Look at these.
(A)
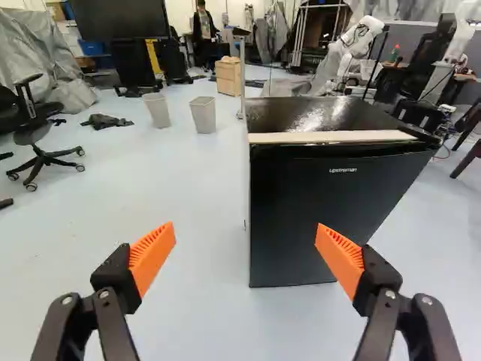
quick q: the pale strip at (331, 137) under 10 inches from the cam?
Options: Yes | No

No

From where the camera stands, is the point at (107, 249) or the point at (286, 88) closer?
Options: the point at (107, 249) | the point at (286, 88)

the point at (107, 249)

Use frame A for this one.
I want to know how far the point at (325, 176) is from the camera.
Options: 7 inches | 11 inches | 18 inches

18 inches

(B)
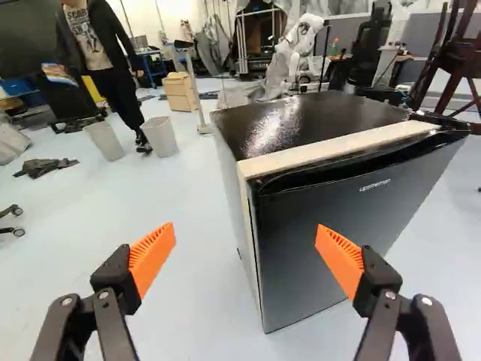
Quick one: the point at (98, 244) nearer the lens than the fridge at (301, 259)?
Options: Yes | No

No

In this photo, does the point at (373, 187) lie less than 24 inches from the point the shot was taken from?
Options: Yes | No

Yes

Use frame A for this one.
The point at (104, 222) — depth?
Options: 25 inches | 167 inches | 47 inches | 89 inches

47 inches

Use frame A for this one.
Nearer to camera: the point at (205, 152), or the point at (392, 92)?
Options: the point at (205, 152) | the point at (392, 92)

the point at (205, 152)

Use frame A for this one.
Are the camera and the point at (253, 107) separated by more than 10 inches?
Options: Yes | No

Yes

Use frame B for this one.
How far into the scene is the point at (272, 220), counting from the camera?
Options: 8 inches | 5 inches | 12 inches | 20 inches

12 inches

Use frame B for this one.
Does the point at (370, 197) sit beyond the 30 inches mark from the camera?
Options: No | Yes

No

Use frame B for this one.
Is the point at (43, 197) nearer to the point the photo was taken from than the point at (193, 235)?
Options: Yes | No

No

